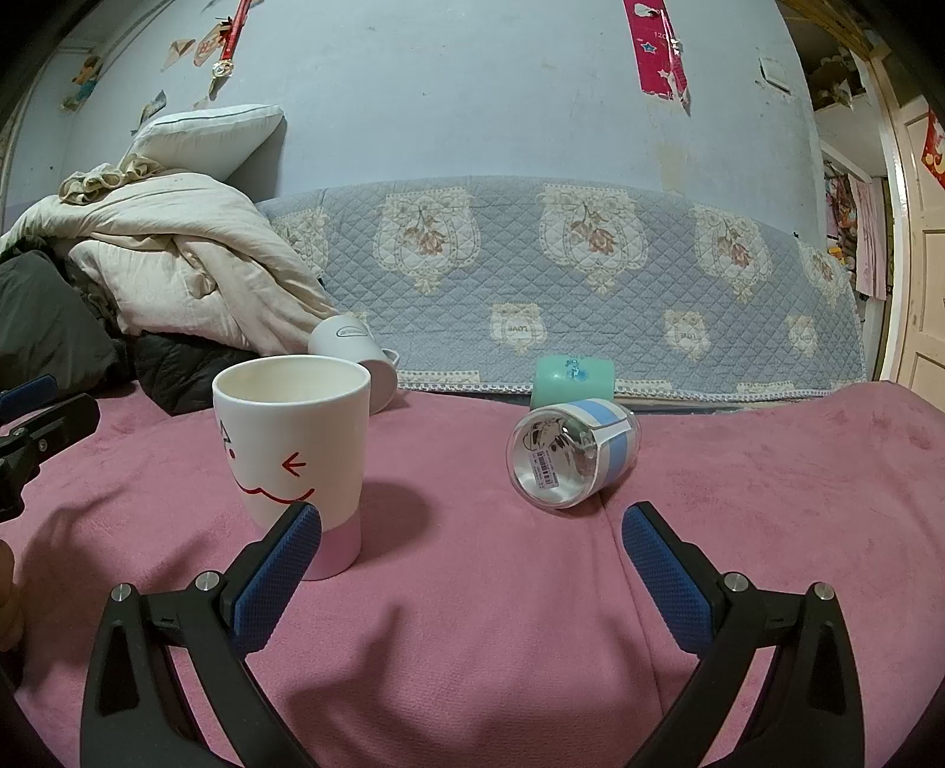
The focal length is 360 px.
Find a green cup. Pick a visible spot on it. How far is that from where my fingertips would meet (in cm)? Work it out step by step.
Where the fingertips would meet: pixel (475, 497), depth ≈ 12.9 cm
Green cup: pixel (562, 377), depth ≈ 38.2 cm
Forward = object depth − fingertip depth = 38.2 − 12.9 = 25.3 cm
Right of the fingertips ≈ 9.6 cm
Down from the fingertips ≈ -5.9 cm
Total distance = √(forward² + right² + down²) = √(25.3² + 9.6² + (-5.9)²) = 27.7 cm
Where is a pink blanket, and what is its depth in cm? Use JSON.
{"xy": [490, 630], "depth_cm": 15.3}
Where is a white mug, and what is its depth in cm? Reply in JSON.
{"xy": [342, 337], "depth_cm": 38.0}
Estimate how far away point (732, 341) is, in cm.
51.3
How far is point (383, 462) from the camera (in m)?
0.29
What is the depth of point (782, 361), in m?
0.49
